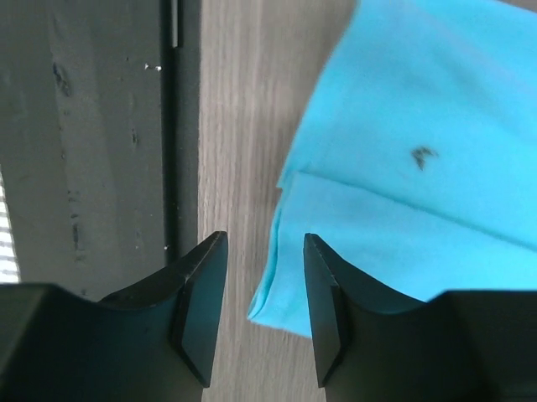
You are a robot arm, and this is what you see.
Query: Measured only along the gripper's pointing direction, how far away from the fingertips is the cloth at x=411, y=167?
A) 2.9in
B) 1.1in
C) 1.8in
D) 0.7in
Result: C)
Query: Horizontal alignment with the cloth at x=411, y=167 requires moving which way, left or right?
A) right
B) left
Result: A)
